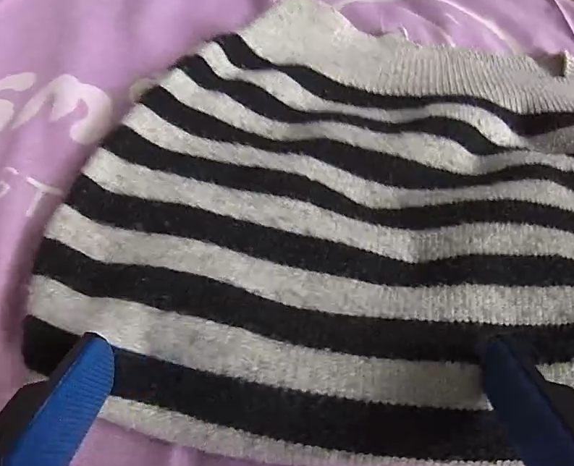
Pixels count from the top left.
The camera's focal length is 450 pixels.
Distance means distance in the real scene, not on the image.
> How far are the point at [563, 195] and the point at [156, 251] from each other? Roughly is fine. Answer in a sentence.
My estimate is 7 inches.
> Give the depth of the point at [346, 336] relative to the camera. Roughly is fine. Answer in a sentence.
It's roughly 5 inches from the lens.
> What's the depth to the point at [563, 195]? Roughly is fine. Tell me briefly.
Looks like 7 inches.
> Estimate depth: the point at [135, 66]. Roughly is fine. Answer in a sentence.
Its depth is about 10 inches.
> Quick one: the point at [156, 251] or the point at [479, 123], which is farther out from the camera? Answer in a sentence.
The point at [479, 123] lies farther out.
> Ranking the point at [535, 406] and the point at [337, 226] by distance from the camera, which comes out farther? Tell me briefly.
Farther: the point at [337, 226]
